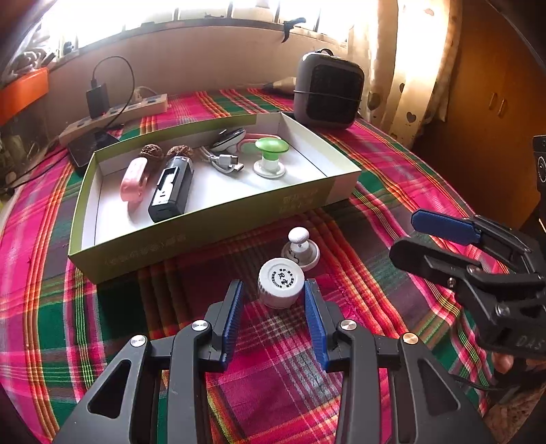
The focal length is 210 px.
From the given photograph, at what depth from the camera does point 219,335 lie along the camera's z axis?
2.88 inches

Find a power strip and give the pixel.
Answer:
(137, 109)

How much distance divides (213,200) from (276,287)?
0.101 meters

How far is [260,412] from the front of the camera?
0.266 feet

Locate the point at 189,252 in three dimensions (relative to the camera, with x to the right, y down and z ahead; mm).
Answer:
(-59, 14, 138)

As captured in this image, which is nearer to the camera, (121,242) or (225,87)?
(121,242)

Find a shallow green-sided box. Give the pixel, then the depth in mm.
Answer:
(205,219), 124 mm

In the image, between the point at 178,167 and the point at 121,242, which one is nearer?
the point at 121,242

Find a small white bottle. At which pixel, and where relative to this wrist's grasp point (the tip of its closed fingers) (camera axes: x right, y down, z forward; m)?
(281, 283), offset (0.004, -0.006, -0.017)

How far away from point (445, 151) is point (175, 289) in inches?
44.51

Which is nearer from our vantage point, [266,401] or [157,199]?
[266,401]

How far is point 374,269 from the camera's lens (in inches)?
5.99

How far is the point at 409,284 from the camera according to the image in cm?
14.6

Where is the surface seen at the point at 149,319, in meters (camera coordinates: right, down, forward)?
(-0.076, 0.054, 0.105)

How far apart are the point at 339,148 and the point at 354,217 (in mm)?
150

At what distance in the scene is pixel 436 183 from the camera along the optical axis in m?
0.283

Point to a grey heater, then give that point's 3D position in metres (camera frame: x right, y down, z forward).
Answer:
(328, 92), at (0.086, -0.219, 0.271)

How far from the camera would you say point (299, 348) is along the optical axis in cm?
10.9

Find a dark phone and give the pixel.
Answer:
[89, 147]

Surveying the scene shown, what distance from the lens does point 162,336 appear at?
0.100 m

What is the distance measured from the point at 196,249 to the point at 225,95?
44.7cm

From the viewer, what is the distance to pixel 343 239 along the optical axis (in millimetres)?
167
